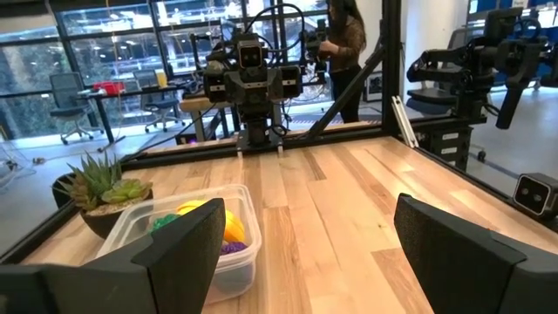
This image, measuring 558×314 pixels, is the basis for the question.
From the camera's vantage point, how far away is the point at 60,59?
3851 millimetres

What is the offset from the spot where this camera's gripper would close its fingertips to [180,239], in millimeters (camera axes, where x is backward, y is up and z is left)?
(37, -1, 36)

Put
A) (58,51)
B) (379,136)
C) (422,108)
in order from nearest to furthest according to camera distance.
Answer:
(379,136) → (422,108) → (58,51)

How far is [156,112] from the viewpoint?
395.1 cm

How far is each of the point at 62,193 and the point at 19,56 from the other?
463.9 cm

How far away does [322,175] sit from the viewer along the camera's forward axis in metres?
0.586

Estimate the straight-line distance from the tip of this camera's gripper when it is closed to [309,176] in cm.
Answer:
48.1

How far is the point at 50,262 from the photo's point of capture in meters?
0.404

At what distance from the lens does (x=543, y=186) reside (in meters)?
0.358

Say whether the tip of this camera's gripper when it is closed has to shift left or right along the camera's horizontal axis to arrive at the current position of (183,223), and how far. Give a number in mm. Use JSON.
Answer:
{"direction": "left", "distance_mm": 39}

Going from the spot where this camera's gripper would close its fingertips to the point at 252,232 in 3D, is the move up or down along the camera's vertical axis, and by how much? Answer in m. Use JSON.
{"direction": "down", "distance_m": 0.058}

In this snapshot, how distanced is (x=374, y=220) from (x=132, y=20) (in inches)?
178.33

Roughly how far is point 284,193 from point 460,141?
23.22 inches

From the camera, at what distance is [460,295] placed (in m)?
0.072

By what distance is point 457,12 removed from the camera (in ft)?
10.963

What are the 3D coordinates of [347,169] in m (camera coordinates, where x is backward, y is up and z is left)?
(-0.601, -0.021, -0.139)

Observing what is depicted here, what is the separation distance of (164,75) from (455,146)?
372.2 cm

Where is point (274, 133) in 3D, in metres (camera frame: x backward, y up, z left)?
(-0.811, 0.077, 0.022)

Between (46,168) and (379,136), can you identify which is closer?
(379,136)

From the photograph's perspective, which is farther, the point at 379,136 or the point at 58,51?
the point at 58,51

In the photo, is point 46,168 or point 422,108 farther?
point 46,168

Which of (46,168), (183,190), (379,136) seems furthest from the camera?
(46,168)

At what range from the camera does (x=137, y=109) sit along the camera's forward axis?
12.926 feet

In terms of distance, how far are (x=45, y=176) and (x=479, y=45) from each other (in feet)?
13.619

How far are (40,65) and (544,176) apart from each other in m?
5.201

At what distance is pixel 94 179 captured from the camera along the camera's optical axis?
431mm

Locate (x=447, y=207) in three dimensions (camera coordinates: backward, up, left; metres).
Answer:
(-0.429, -0.072, -0.254)
